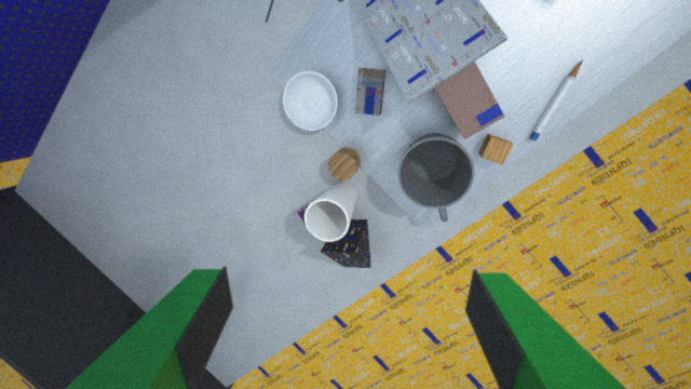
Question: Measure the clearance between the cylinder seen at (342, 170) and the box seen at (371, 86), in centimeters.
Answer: 5.9

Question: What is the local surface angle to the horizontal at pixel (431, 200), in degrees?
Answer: 86

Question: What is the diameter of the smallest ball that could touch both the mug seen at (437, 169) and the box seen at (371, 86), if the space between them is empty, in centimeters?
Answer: 6.3

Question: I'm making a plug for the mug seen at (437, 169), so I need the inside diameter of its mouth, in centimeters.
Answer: 9.0

